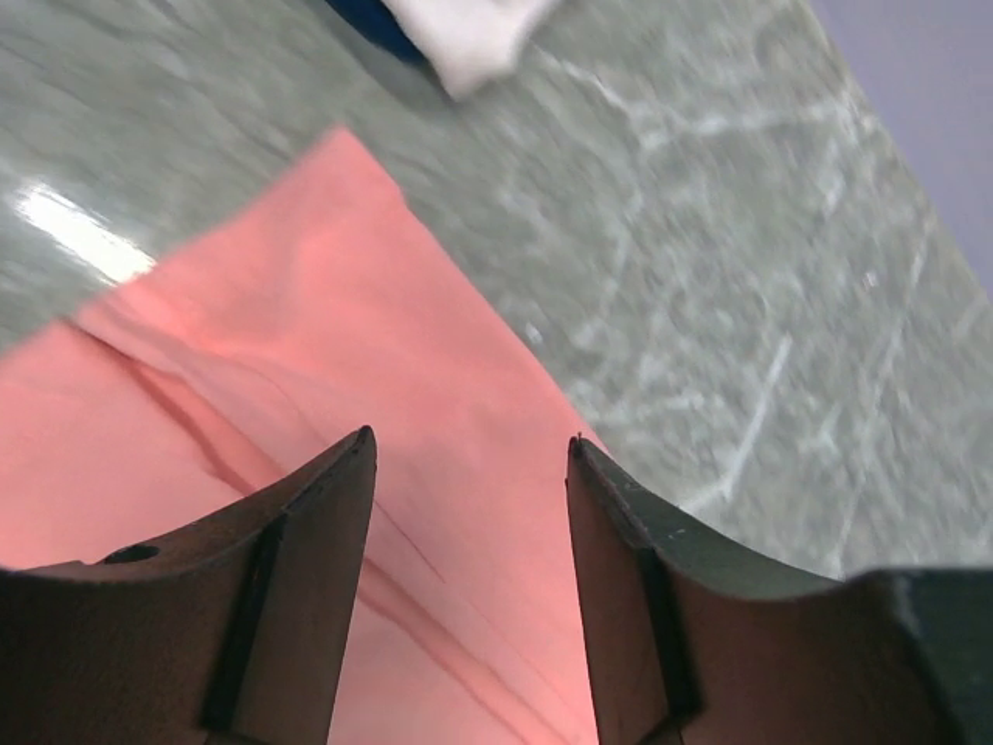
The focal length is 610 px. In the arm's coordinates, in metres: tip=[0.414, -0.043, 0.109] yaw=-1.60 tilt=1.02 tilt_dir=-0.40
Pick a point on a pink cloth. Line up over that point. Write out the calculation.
Pink cloth: at (315, 318)
Spot straight below the gripper: (353, 429)
Gap right in the picture: about -0.015 m
Gap up in the picture: about 0.041 m
Picture right, in the arm's axes = (cos(yaw), sin(yaw)) = (cos(-1.60), sin(-1.60)) = (-0.029, -1.000)
Picture up, in the arm's axes = (-sin(yaw), cos(yaw)) = (1.000, -0.029)
Move = gap right * picture right + gap up * picture up = -0.015 * (-0.029, -1.000) + 0.041 * (1.000, -0.029) = (0.041, 0.014) m
New position = tip + move = (0.414, -0.043) + (0.041, 0.014) = (0.455, -0.029) m
Length of the move = sqrt(0.041^2 + 0.014^2) = 0.043 m
Lined up before the move (within 0.02 m)? 0.043 >= 0.02, so no
